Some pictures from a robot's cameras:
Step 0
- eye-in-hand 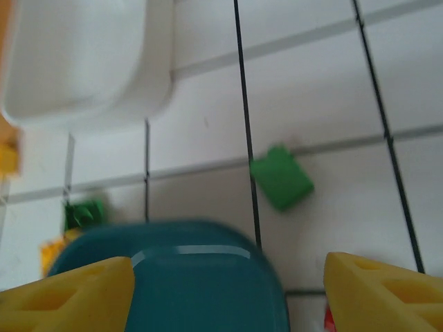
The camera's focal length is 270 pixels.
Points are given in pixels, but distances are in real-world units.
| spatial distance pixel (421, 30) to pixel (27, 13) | 0.385 m. |
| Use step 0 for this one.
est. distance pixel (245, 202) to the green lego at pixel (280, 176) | 0.037 m. |
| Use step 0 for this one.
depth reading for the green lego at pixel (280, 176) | 0.196 m. |
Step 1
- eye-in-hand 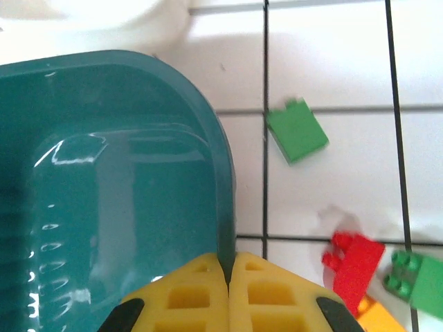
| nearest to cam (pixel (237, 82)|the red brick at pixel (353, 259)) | The red brick at pixel (353, 259). |
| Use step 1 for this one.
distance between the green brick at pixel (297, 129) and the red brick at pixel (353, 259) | 0.095 m. |
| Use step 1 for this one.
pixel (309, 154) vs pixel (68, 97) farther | Pixel (309, 154). |
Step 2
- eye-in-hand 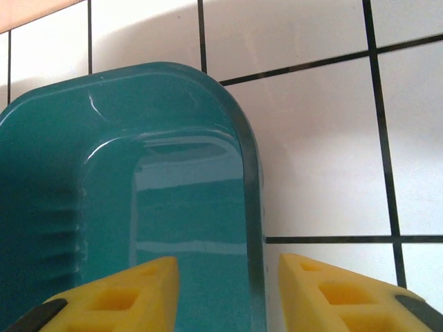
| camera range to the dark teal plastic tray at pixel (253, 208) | 0.096 m. |
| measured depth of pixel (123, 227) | 0.191 m. |
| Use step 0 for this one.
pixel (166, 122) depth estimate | 0.260 m. |
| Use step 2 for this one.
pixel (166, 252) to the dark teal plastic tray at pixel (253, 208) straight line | 0.103 m. |
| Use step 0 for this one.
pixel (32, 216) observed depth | 0.295 m. |
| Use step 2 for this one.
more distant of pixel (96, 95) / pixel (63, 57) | Pixel (63, 57). |
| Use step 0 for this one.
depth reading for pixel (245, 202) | 0.215 m. |
